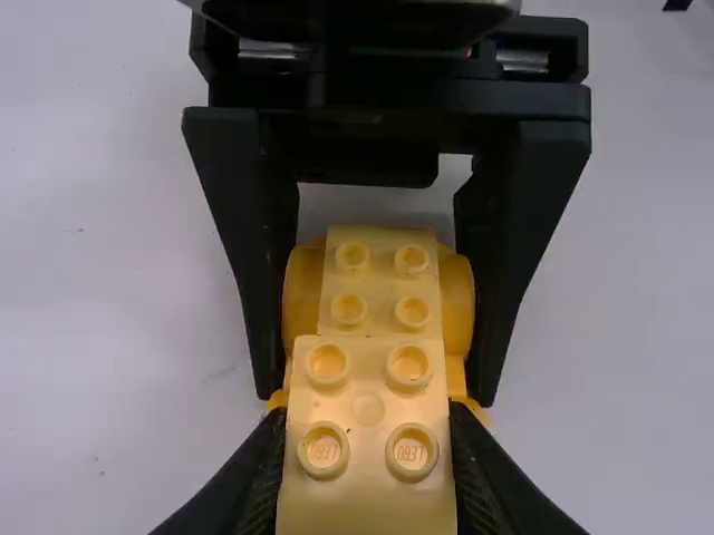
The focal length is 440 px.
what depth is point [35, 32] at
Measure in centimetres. 24.8 cm
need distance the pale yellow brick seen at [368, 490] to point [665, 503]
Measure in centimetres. 10.4 cm
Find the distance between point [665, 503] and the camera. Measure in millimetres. 126 mm
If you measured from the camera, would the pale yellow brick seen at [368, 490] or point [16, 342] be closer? the pale yellow brick seen at [368, 490]
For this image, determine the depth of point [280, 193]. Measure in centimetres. 12.1 cm
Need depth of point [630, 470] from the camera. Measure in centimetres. 13.1 cm
